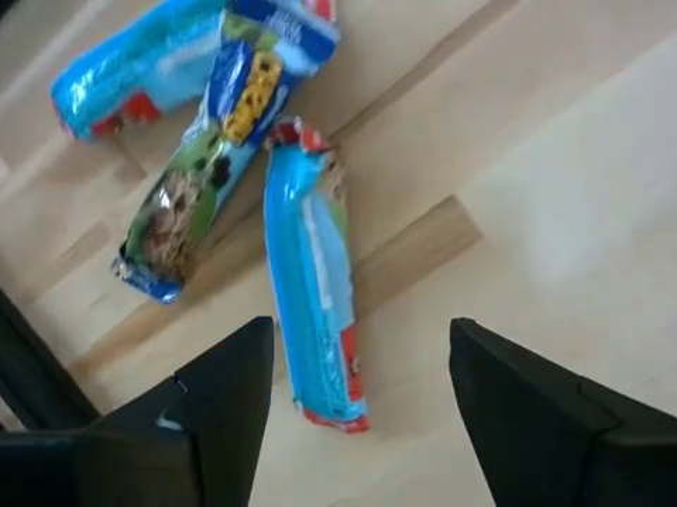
> Looking at the image, how far left or right of the fingertips is the blue granola bar at column 315, row 275?
left: 1.2 centimetres
> How much reach is still needed along the approach axis to get level with the blue granola bar at column 315, row 275?
[A] 12.9 centimetres [B] 6.4 centimetres
B
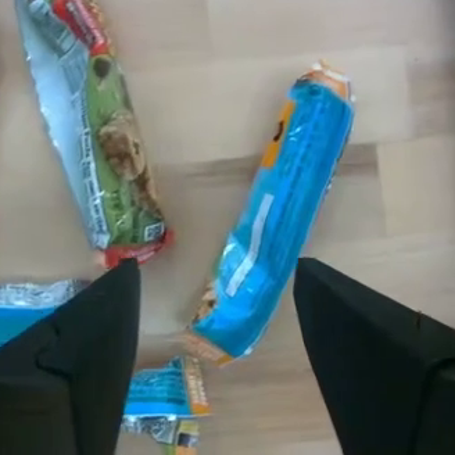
> Looking at the image, how far left or right of the fingertips is the blue bar at column 278, row 229?
[A] left: 2.6 centimetres [B] right: 2.6 centimetres
B
> How much reach is still needed along the approach axis to get level with the blue bar at column 278, row 229?
[A] 13.7 centimetres [B] 3.5 centimetres [C] 27.3 centimetres [D] 6.9 centimetres
D
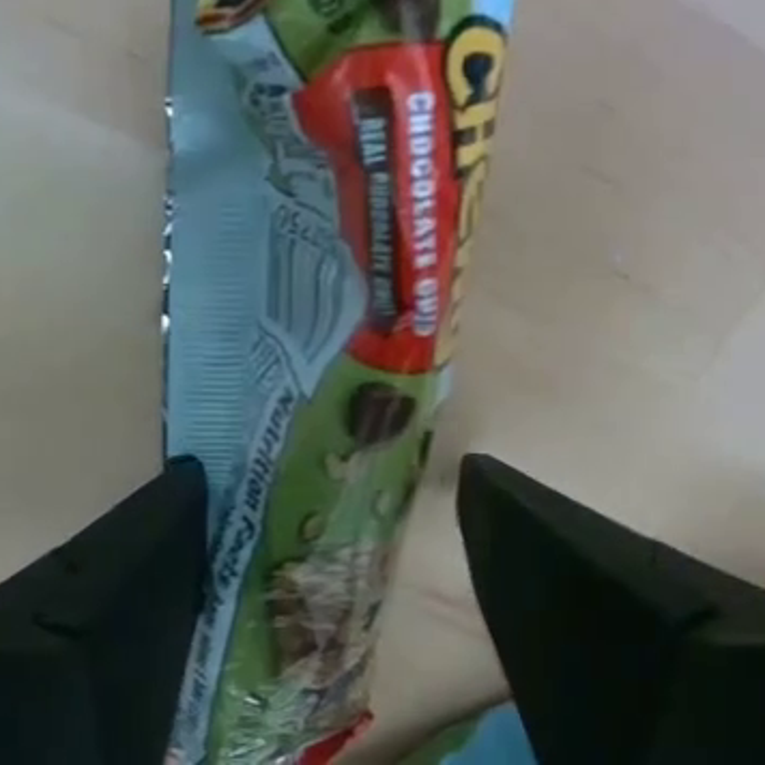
> Looking at the image, how far left or right of the fingertips is the green chocolate-chip bar at column 329, row 314?
left: 0.5 centimetres
